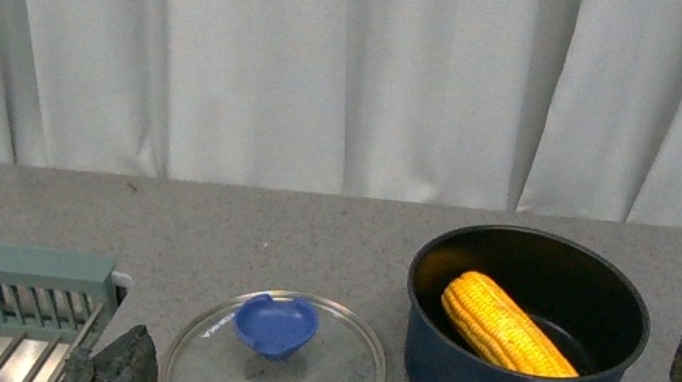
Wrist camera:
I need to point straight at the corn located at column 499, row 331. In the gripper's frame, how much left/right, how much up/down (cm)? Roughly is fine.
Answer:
right: 10; down: 21
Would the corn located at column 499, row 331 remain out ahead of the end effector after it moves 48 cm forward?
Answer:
No.
